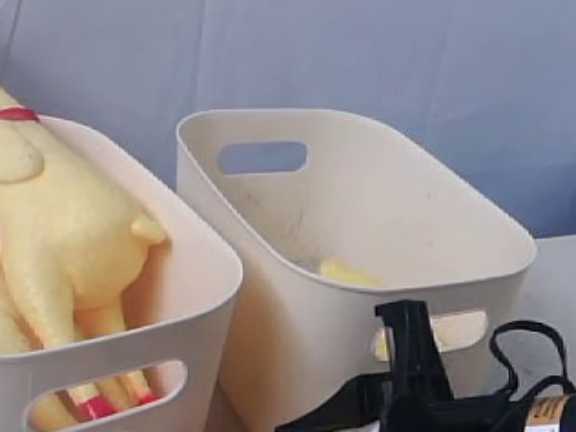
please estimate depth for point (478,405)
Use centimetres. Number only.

37

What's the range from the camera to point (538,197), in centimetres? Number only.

103

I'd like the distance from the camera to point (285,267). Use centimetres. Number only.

47

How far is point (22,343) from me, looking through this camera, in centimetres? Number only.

47

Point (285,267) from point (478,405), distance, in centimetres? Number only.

14

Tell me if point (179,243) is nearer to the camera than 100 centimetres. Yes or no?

Yes

